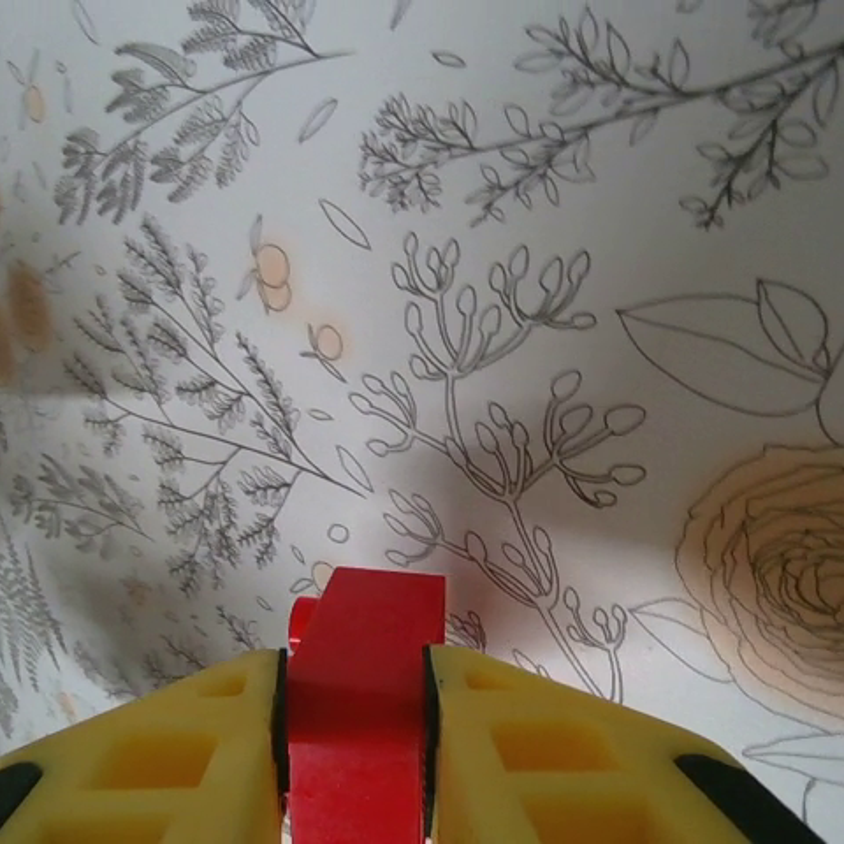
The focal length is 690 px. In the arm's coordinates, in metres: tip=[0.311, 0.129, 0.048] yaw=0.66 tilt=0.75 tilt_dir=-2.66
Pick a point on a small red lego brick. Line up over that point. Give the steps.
Small red lego brick: pixel (354, 669)
Where the gripper would land: (355, 683)
Error right in the image ≈ 0.002 m
Error up in the image ≈ 0.005 m
Image right, in the arm's axes = (cos(yaw), sin(yaw)) = (cos(0.66), sin(0.66)) = (0.790, 0.613)
Image up, in the arm's axes = (-sin(yaw), cos(yaw)) = (-0.613, 0.790)
Move = error right × image right + error up × image up = 0.002 × (0.790, 0.613) + 0.005 × (-0.613, 0.790) = (-0.001, 0.005) m
Goal = tip + move = (0.311, 0.129) + (-0.001, 0.005) = (0.310, 0.134) m
Distance to move = √((-0.001)² + 0.005²) = 0.005 m
Lined up to begin with (within 0.02 m)? 0.005 < 0.02, so yes
